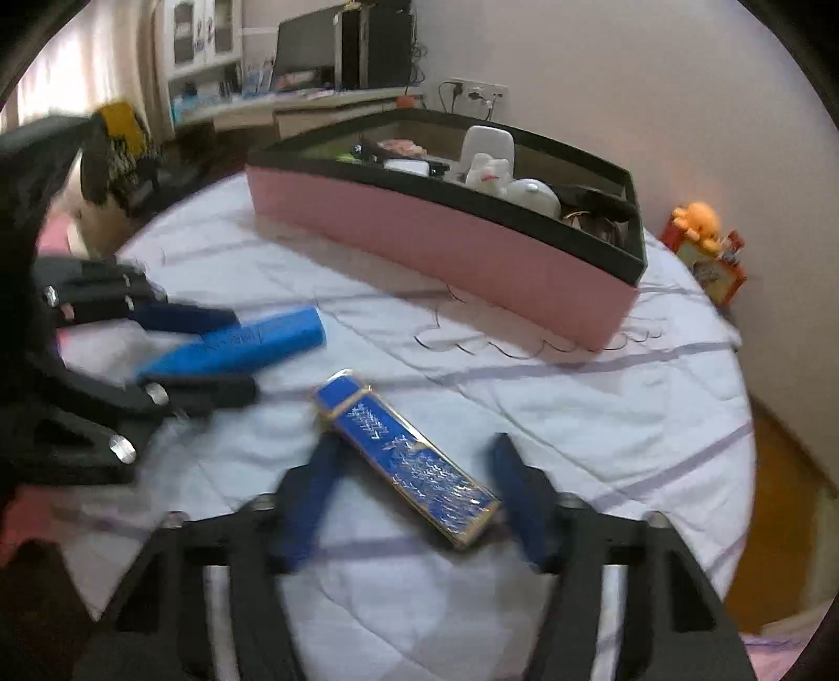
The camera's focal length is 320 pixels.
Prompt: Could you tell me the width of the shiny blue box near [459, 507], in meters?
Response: 0.019

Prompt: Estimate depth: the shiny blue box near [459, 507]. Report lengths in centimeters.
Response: 9.7

